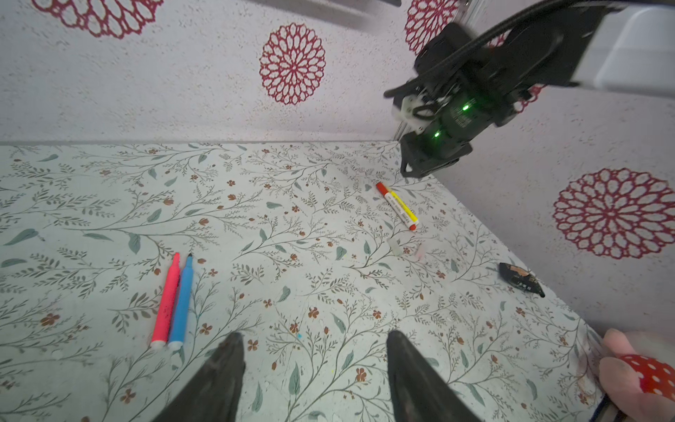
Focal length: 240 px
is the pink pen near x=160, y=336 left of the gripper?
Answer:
Yes.
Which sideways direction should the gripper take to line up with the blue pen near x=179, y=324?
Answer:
left
